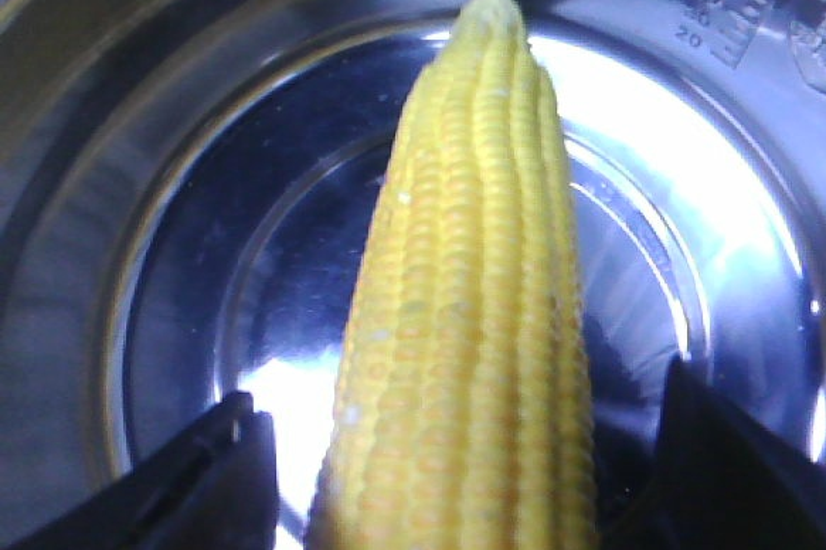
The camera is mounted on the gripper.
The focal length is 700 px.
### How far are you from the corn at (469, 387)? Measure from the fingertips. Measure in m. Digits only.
0.020

